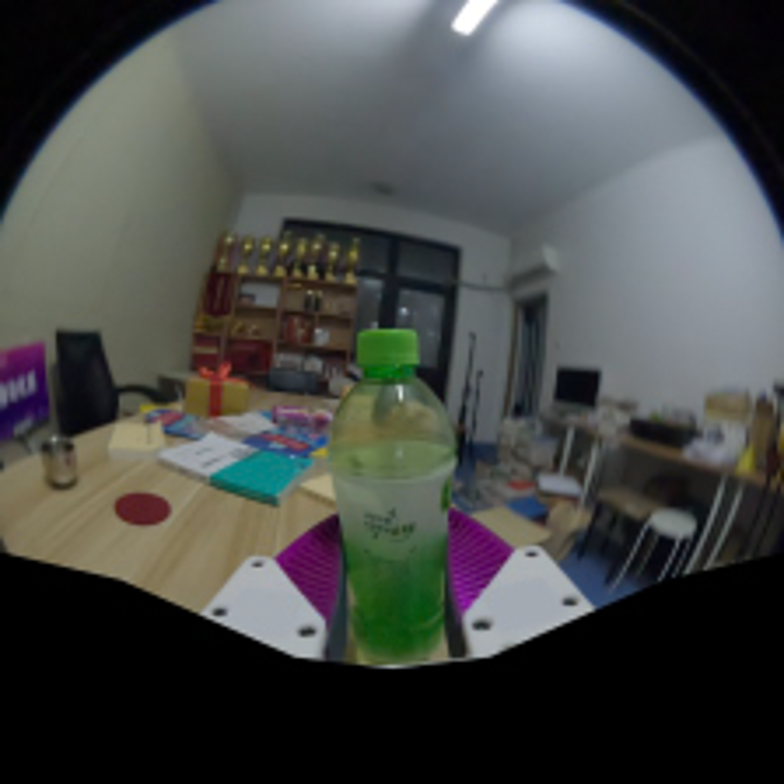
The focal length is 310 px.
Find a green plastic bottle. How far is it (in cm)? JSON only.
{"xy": [393, 491], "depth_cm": 9.6}
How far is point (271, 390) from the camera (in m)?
2.150
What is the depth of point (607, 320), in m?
2.080
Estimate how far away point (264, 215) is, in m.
3.112
